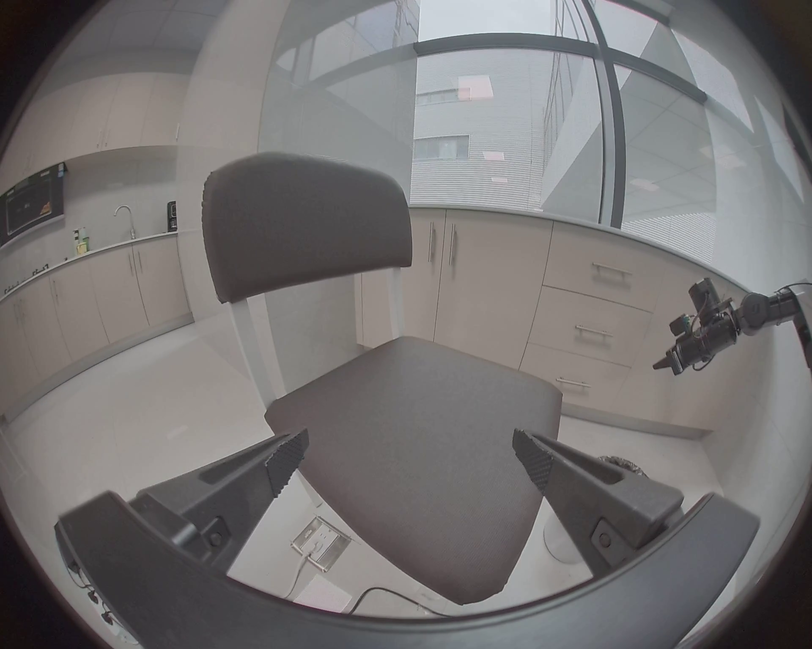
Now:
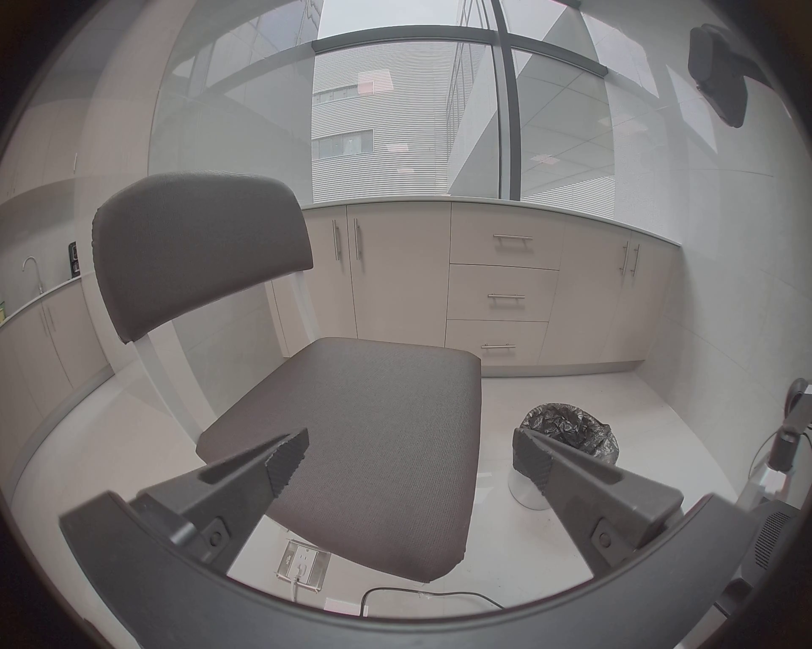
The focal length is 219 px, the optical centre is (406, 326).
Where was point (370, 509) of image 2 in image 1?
[430, 520]
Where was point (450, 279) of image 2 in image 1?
[540, 301]
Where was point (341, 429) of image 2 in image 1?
[416, 433]
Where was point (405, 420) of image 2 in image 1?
[482, 439]
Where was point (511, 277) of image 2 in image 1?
[603, 311]
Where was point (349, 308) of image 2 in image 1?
[432, 311]
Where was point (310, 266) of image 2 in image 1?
[408, 264]
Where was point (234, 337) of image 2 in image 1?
[317, 316]
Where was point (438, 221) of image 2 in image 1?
[537, 239]
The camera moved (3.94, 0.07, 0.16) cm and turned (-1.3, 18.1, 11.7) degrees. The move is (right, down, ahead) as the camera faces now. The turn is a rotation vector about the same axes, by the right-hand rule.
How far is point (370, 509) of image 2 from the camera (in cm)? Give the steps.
Match in image 1: (430, 520)
Lens distortion: too large to triangulate
Depth ~ 16.3 cm
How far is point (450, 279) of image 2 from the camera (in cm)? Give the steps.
Match in image 1: (540, 301)
Lens distortion: too large to triangulate
Depth ~ 80.8 cm
